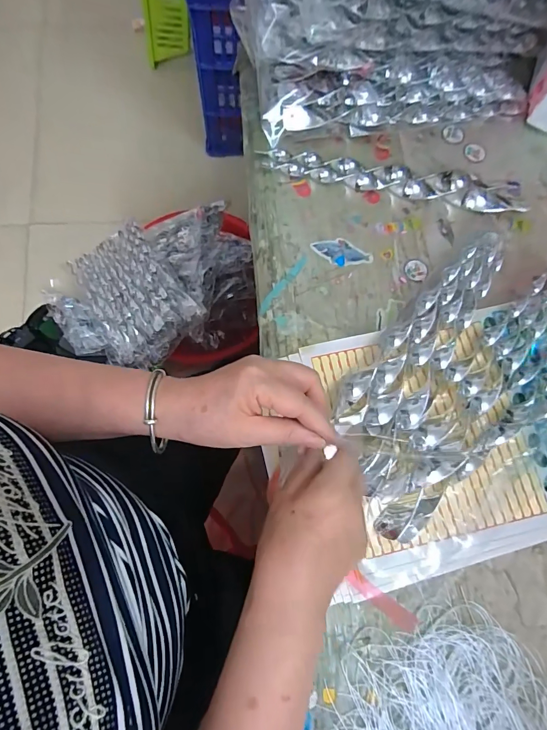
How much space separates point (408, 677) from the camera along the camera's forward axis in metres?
0.276

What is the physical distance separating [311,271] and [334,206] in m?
0.088

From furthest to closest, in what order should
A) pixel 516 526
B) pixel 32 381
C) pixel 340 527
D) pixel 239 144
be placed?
pixel 239 144
pixel 516 526
pixel 32 381
pixel 340 527

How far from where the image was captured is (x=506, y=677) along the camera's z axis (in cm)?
28.3

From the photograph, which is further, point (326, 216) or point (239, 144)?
point (239, 144)

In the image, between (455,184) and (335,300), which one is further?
(455,184)

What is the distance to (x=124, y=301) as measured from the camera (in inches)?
31.16

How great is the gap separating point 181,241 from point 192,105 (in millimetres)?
885

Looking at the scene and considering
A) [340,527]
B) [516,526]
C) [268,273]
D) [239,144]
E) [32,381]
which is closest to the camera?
[340,527]

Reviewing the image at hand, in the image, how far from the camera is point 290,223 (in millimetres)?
434

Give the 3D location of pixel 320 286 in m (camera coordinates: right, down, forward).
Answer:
(0.048, -0.076, 0.410)

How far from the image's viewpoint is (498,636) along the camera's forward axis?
296 mm

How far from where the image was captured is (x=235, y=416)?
0.822 ft

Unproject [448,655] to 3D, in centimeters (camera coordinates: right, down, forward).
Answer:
(15.0, 25.2, 28.5)

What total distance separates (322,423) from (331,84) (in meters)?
0.396

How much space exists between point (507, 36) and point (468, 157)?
0.128 metres

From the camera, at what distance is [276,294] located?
0.399 m

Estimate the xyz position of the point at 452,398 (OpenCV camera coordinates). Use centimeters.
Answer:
(17.0, 3.8, 35.6)

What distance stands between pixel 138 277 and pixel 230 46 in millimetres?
712

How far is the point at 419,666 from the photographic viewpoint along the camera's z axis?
0.279m

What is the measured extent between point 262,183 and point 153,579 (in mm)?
420

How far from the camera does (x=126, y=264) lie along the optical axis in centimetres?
83.9

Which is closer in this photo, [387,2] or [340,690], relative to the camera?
[340,690]
